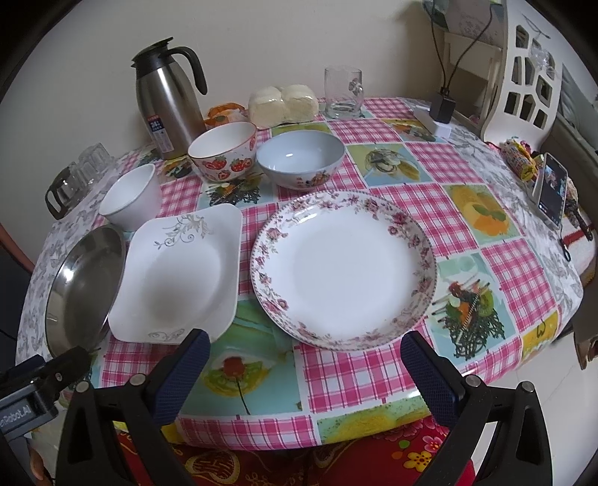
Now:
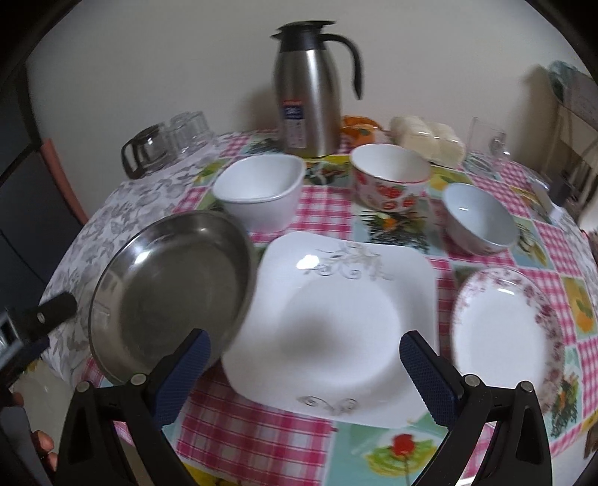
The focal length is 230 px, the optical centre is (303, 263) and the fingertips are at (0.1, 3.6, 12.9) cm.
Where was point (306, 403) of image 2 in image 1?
[153, 336]
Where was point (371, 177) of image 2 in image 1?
[197, 159]
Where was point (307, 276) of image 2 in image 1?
[159, 250]
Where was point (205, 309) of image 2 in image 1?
[107, 298]
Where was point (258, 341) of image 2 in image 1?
[130, 305]
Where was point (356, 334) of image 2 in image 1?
[190, 281]
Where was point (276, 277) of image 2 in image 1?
[139, 258]
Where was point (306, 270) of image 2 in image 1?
[158, 246]
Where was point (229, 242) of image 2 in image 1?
[116, 244]
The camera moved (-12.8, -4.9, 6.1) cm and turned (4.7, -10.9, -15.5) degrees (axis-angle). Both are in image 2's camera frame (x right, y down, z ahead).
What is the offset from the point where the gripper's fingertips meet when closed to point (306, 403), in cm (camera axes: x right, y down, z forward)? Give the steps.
Same point in image 1: (153, 336)
Lens distortion: too large to triangulate
Estimated depth ≈ 14.5 cm
Right of the camera ≈ 0.2 cm
Down from the camera ≈ 10.2 cm
From the fingertips = (right, down, depth) - fingertips = (0.2, 10.2, 14.5) - (0.1, 3.6, 12.9) = (0.1, 6.6, 1.6) cm
Between the fingers? no
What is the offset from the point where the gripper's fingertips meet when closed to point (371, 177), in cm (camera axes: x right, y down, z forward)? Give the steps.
Same point in image 1: (197, 159)
Lens distortion: too large to triangulate
Estimated depth ≈ 23.9 cm
Right of the camera ≈ 7.7 cm
Down from the camera ≈ -9.7 cm
From the fingertips = (right, down, depth) - fingertips = (7.7, -9.7, 23.9) - (0.1, 3.6, 12.9) = (7.6, -13.3, 11.0) cm
Between the fingers? no
